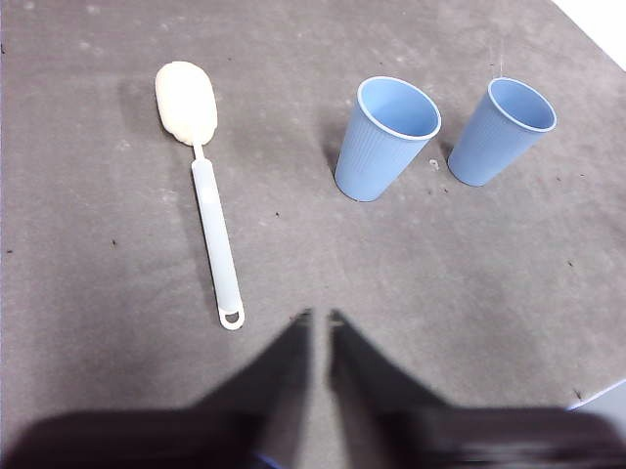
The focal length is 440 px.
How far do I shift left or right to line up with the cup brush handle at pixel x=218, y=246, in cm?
Left by 8.4 centimetres.
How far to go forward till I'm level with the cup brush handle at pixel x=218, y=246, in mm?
~225 millimetres.
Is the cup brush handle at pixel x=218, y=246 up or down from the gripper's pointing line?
Down.
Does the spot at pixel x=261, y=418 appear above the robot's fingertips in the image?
No.
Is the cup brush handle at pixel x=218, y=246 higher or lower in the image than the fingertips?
Higher.
